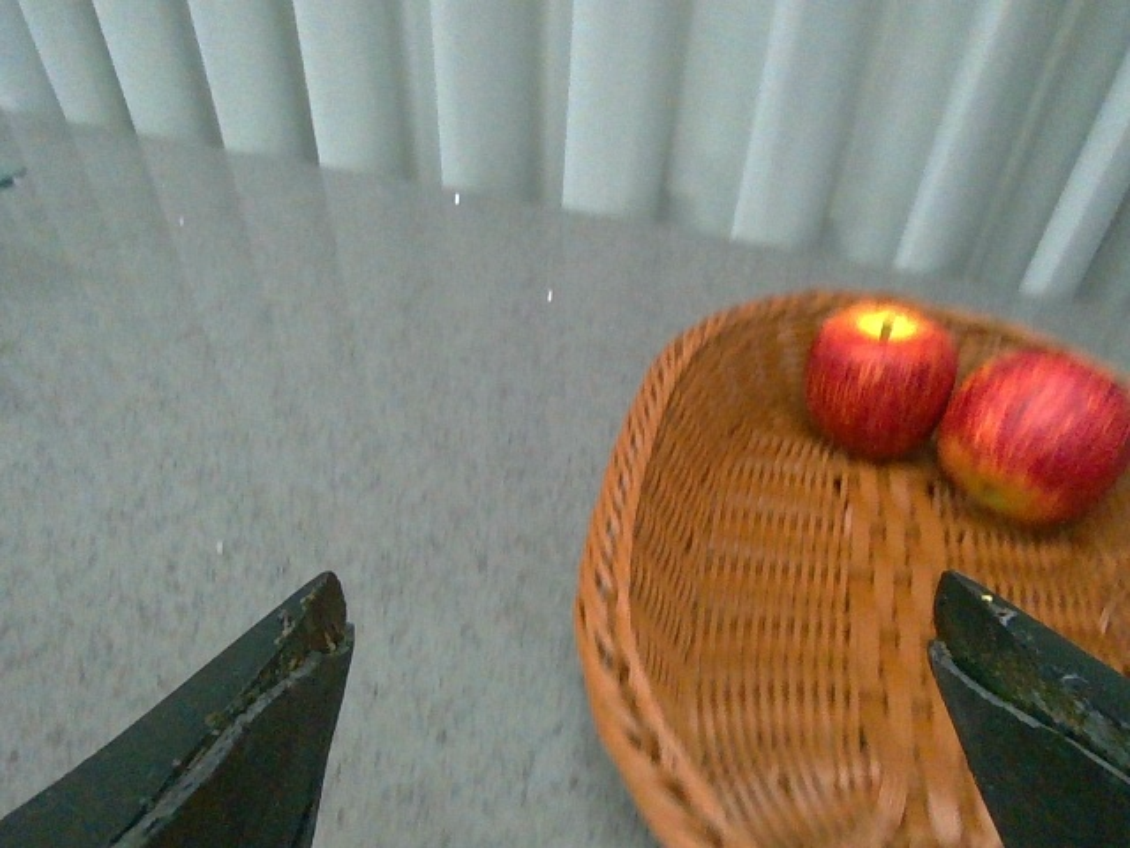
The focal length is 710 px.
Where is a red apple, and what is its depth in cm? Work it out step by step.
Pixel: (1033, 433)
Opposite edges: (999, 513), (1076, 358)
Size in pixels = √((1076 - 999)² + (513 - 358)²) = 173 px
Real size ≈ 7.0 cm
Depth = focal length · real size / size in pixels = 710 · 7.0 / 173 = 28.7 cm
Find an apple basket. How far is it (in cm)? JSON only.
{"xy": [763, 566], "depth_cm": 29.8}
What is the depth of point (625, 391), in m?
0.423
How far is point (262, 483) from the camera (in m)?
0.349
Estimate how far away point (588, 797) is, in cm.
22.7
